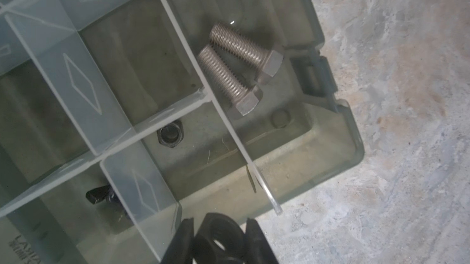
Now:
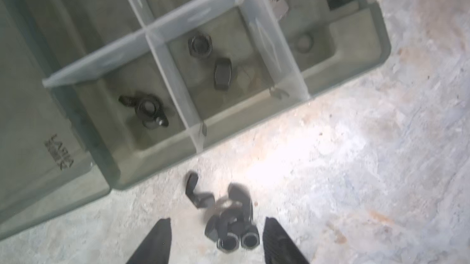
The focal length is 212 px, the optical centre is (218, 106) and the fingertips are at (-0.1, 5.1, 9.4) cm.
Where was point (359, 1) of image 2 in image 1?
[329, 101]
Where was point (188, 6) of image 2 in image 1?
[144, 132]
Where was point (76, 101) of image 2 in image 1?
[36, 212]
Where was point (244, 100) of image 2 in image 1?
[222, 178]
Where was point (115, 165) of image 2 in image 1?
[83, 260]
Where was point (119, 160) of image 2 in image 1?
[88, 250]
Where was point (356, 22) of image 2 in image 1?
[328, 117]
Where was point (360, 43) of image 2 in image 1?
[334, 136]
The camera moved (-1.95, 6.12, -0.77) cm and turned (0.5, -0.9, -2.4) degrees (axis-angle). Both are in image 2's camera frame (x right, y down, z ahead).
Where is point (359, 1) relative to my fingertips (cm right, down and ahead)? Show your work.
Match in image 1: (329, 101)
Lens distortion: small
Without the rotation = (329, 101) rotated by (-0.5, 0.9, 2.4) degrees = (333, 108)
Shift in y = 108 − 1 = 107 px
Pixels from centre = 108 − 106 = 2 px
Depth = (focal length × move down − pixels from centre × move ahead) ÷ shift = (212 × 6.12 − 2 × (-0.77)) ÷ 107 = (1297.44 − (-1.54)) ÷ 107 = 1298.98 ÷ 107 = 12.1 cm
Right of the camera ≈ 8.1 cm
Down from the camera ≈ -5.7 cm
Offset = (right, down, depth) − fingertips = (8.1, -5.7, 12.1) − (-0.1, 5.1, 9.4) = (8.2, -10.8, 2.7) cm
Between the fingers? no
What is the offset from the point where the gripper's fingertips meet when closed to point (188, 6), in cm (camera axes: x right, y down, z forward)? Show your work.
Match in image 1: (144, 132)
Lens distortion: small
Without the rotation = (144, 132) rotated by (-0.5, 0.9, 2.4) degrees = (147, 131)
Shift in y = 131 − 6 = 125 px
Pixels from centre = 131 − 106 = 25 px
Depth = (focal length × move down − pixels from centre × move ahead) ÷ shift = (212 × 6.12 − 25 × (-0.77)) ÷ 125 = (1297.44 − (-19.25)) ÷ 125 = 1316.69 ÷ 125 = 10.5 cm
Right of the camera ≈ -1.5 cm
Down from the camera ≈ -4.7 cm
Offset = (right, down, depth) − fingertips = (-1.5, -4.7, 10.5) − (-0.1, 5.1, 9.4) = (-1.4, -9.8, 1.1) cm
Between the fingers? no
